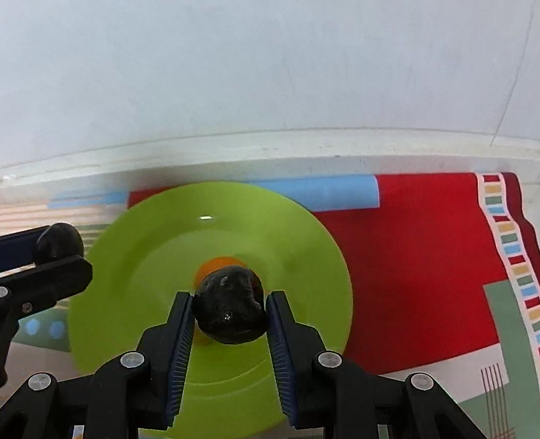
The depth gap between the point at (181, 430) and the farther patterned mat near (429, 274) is 0.086 m.
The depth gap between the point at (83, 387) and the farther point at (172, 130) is 0.201 m.
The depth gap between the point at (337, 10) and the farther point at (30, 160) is 0.077 m.
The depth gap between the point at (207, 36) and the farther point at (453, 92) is 0.043 m.
